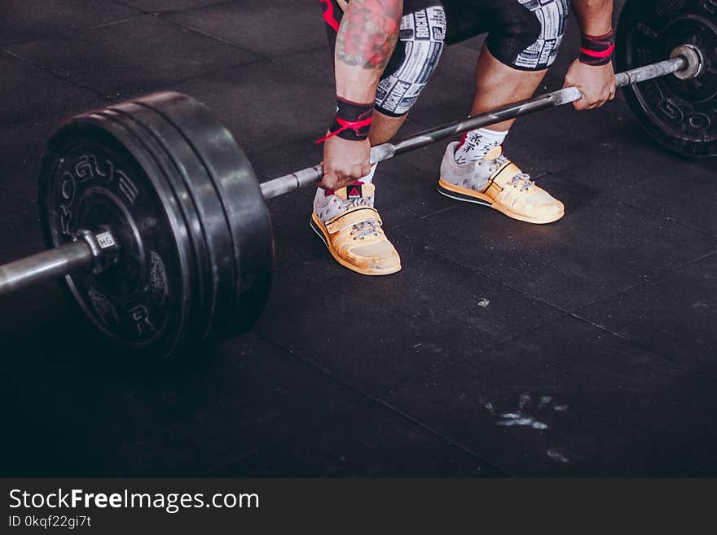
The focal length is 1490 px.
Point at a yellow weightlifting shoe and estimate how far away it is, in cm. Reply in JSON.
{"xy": [497, 187], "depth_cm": 345.3}
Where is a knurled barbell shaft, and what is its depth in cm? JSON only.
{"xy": [472, 124], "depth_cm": 306.8}
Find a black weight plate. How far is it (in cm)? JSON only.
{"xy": [232, 202], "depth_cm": 262.7}
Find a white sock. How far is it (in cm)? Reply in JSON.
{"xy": [477, 144], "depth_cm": 343.5}
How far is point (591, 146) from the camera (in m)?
3.875
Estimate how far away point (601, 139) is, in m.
3.916
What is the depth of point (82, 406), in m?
2.723
